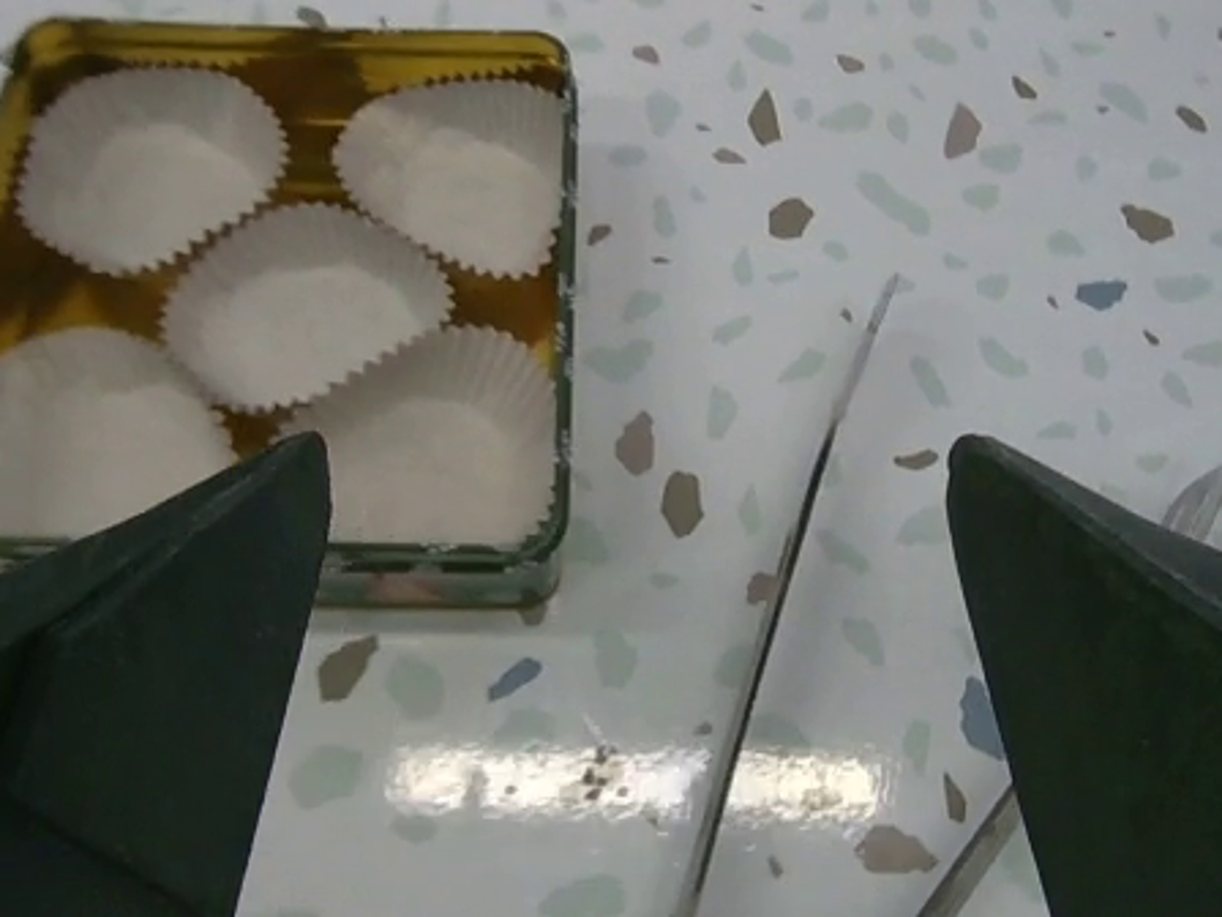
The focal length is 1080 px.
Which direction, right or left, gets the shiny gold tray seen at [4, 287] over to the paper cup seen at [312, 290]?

right

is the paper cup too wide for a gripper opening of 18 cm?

no

